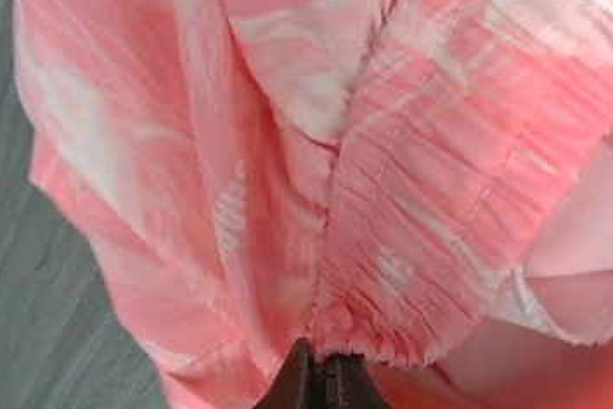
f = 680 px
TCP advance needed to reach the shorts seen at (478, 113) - 0.8 cm
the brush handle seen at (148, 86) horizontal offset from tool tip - not visible
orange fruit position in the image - not in this picture
